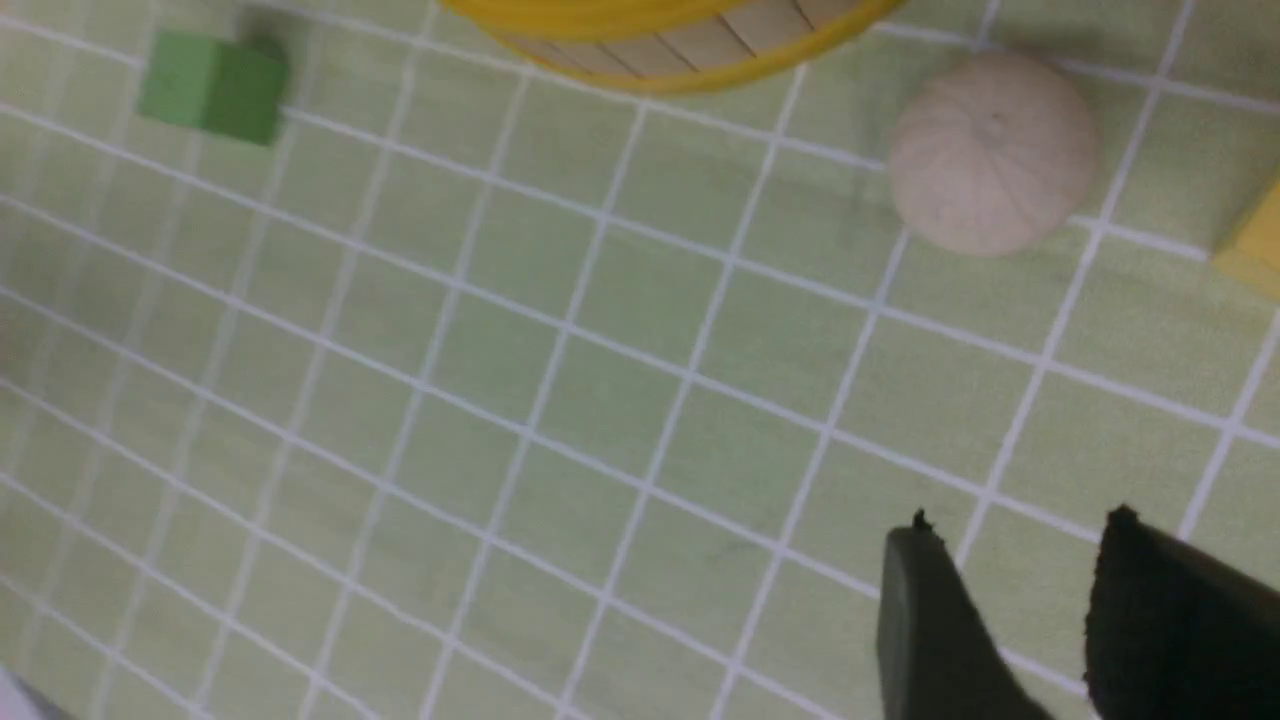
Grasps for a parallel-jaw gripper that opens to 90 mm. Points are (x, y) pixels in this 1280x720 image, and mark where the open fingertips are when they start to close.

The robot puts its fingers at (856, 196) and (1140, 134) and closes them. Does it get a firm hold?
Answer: Yes

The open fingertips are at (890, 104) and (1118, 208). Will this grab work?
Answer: Yes

